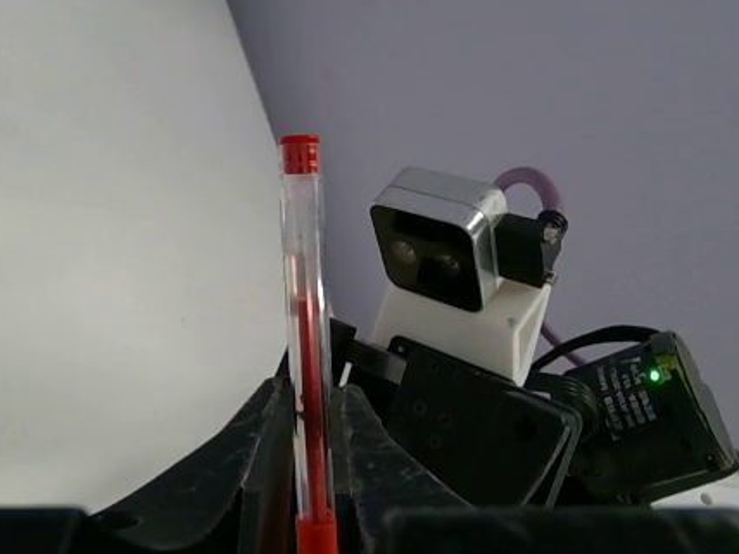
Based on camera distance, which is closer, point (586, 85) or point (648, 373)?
point (648, 373)

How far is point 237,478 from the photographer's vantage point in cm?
8.8

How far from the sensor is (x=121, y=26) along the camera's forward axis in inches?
22.05

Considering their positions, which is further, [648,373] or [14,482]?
[14,482]

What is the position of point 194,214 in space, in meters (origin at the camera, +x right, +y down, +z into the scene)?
(-0.147, -0.052, 0.564)

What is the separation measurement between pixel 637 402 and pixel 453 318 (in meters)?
0.08

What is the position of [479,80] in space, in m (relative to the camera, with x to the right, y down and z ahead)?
(0.120, -0.217, 0.767)

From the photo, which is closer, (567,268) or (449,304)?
(449,304)

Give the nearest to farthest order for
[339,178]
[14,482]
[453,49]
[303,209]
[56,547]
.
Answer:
[56,547] → [303,209] → [14,482] → [453,49] → [339,178]

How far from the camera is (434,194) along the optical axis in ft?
0.74

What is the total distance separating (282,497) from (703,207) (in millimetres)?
686

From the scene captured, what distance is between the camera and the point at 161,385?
1.467 feet

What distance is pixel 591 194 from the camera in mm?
738

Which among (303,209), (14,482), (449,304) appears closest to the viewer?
(303,209)

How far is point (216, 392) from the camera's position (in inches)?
19.83

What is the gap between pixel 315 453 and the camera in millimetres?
146

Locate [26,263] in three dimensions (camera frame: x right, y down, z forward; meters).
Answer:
(-0.195, -0.008, 0.375)

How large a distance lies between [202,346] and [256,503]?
0.44 m

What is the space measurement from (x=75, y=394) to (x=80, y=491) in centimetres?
5.5

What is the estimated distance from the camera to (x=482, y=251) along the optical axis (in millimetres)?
220

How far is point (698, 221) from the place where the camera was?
708 millimetres

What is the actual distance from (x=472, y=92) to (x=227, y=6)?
300 millimetres

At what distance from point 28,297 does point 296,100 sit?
20.80 inches
